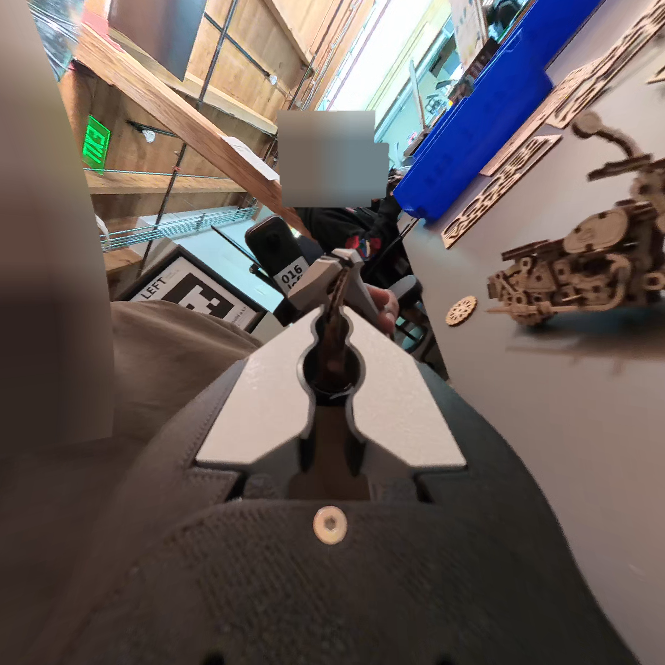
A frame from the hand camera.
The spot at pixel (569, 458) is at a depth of 117 mm.
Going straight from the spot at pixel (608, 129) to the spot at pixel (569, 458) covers 127 mm.
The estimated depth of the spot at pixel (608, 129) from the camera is 100 mm.
